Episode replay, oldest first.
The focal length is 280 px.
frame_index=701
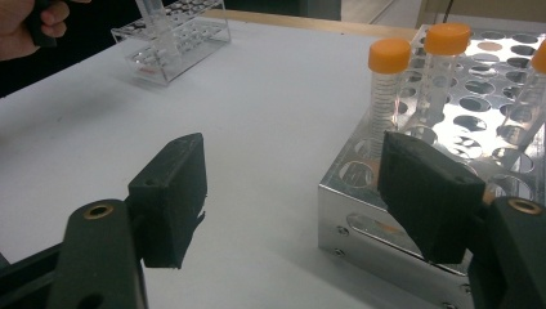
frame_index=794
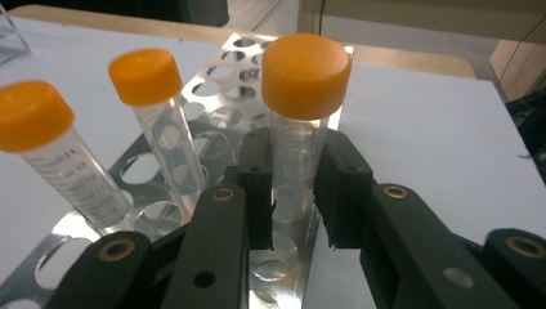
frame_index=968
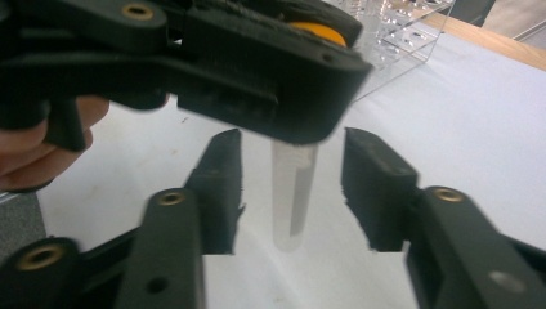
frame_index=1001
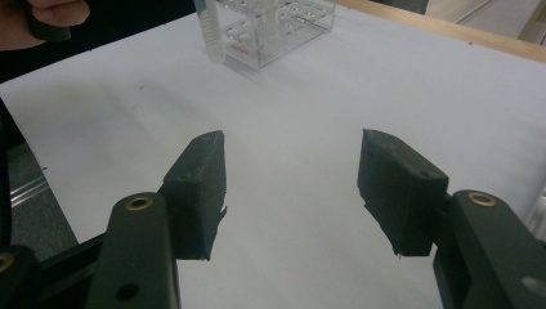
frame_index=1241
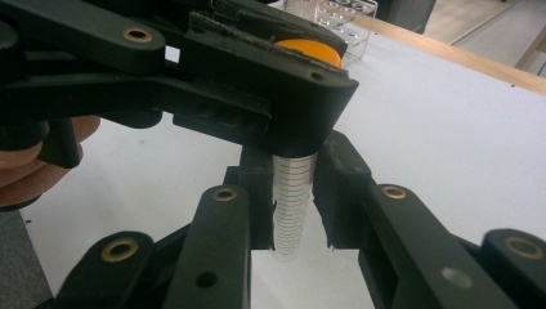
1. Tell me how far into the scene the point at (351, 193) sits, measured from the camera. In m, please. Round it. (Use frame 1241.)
0.08
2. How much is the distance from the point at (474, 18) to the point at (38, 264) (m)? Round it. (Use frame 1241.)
2.94
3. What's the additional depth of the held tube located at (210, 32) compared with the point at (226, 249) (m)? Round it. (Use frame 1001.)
0.03
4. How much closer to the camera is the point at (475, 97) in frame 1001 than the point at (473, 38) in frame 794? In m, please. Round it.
1.65
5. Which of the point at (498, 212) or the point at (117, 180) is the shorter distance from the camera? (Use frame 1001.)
point at (498, 212)
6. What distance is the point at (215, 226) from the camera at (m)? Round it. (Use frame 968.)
0.09
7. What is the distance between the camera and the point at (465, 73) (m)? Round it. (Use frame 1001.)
0.33
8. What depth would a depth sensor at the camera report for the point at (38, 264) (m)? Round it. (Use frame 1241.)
0.19
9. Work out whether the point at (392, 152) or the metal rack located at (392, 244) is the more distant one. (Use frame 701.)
metal rack located at (392, 244)
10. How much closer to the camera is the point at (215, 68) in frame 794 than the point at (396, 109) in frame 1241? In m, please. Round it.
0.11
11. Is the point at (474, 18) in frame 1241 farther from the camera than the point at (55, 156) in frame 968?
Yes
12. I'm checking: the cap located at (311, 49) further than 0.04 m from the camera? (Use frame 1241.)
Yes
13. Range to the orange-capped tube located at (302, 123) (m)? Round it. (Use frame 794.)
0.06
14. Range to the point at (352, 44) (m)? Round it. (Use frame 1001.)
0.39
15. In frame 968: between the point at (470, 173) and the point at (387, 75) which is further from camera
point at (387, 75)
